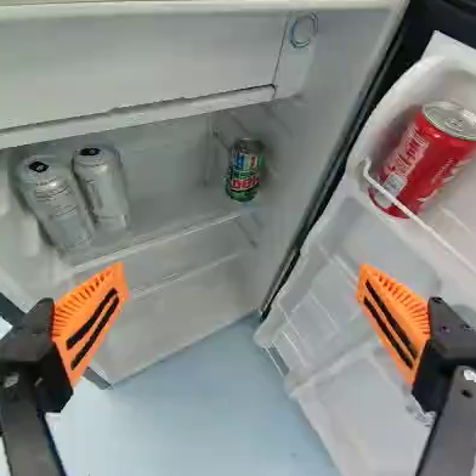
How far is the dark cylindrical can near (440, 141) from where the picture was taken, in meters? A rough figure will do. It's about 0.23 m away.
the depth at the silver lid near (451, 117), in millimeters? Roughly 243 mm from the viewpoint.
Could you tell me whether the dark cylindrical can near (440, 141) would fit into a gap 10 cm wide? Yes
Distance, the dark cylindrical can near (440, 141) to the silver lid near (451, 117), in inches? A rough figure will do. Approximately 1 in.
